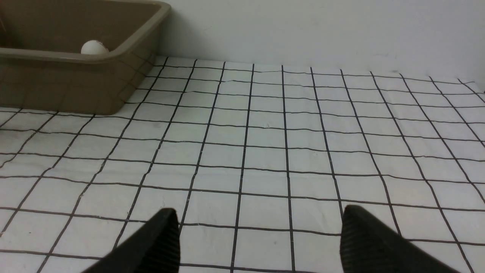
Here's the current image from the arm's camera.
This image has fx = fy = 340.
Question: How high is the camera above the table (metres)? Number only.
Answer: 0.23

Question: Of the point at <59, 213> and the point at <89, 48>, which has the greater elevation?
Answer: point at <89, 48>

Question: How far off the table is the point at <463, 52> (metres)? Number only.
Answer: 0.04

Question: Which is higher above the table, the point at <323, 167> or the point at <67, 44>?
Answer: point at <67, 44>

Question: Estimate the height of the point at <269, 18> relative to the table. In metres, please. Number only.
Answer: 0.08

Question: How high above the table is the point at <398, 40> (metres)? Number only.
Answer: 0.05

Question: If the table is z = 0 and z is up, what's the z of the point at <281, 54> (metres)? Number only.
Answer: 0.02

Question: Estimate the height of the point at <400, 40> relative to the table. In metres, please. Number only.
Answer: 0.05

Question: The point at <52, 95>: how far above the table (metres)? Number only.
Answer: 0.03

